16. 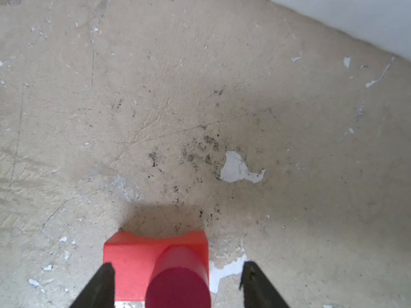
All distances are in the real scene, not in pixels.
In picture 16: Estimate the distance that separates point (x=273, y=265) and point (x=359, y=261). 5.8cm
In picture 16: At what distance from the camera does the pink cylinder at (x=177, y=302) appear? 11.1cm
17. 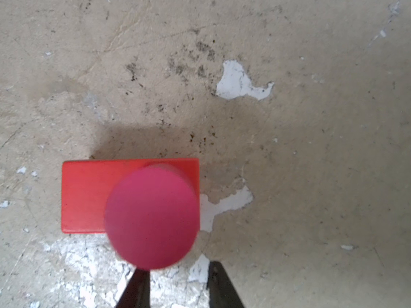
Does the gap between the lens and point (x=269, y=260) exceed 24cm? no
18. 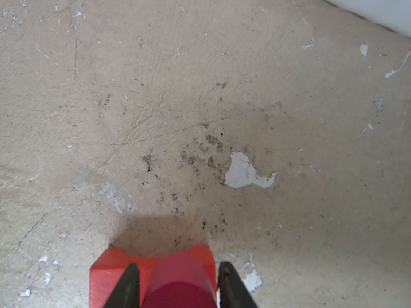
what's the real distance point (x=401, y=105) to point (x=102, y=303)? 20.5cm
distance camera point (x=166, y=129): 15.2cm
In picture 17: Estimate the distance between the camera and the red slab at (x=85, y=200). 10.2cm
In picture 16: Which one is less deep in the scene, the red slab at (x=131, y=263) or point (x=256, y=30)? the red slab at (x=131, y=263)
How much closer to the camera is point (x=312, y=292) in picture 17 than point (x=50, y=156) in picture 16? 2.3cm
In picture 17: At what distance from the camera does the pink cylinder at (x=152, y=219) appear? 7.5cm
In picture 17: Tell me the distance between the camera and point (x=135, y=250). 7.5cm
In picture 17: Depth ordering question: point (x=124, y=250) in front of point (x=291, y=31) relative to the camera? yes
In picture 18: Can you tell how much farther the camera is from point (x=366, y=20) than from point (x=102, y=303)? 5.9cm
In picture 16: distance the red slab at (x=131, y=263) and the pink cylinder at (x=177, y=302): 4.0cm
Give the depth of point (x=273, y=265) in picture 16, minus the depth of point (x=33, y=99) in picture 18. 3.4cm
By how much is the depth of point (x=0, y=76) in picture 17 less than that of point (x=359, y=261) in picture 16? 5.7cm
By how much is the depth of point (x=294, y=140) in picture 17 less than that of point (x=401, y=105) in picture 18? 3.0cm
